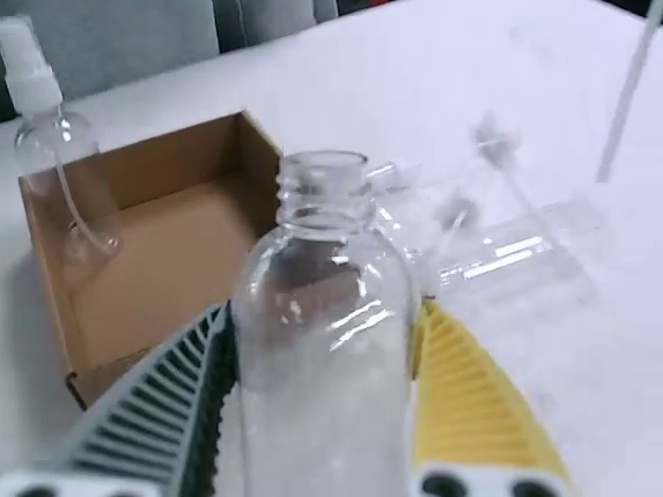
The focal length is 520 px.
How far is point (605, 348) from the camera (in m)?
0.29
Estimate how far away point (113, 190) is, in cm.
39.7
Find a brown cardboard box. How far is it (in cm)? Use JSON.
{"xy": [193, 190], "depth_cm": 42.7}
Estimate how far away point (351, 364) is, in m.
0.11
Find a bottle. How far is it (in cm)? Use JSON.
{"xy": [324, 299], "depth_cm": 10.5}
